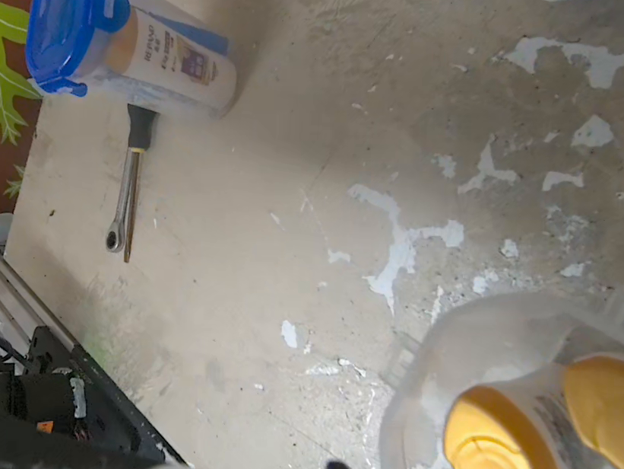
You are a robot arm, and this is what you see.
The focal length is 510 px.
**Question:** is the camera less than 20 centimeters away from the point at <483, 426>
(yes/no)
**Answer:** yes

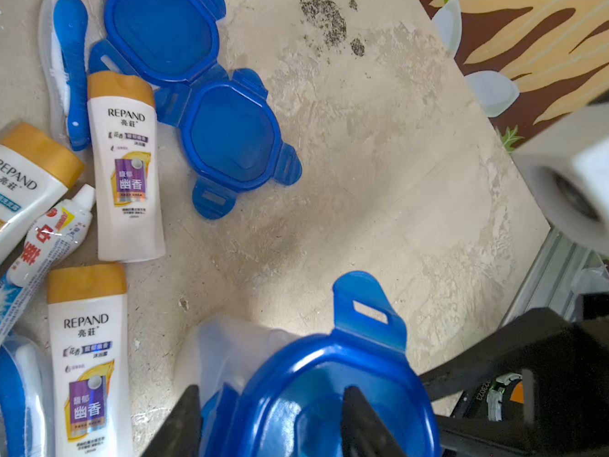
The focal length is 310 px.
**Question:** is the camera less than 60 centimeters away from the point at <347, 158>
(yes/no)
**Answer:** yes

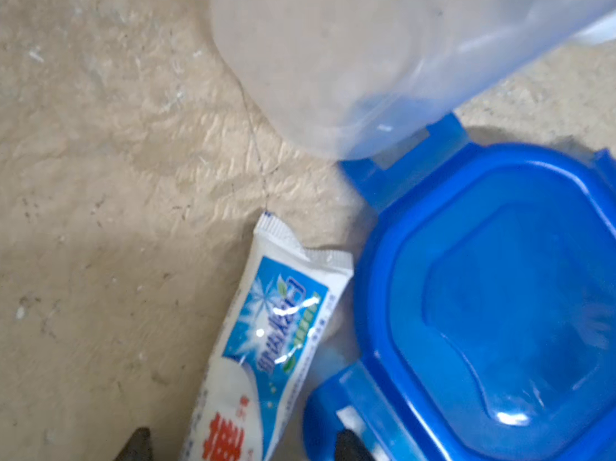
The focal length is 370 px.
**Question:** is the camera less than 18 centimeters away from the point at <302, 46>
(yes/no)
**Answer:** yes

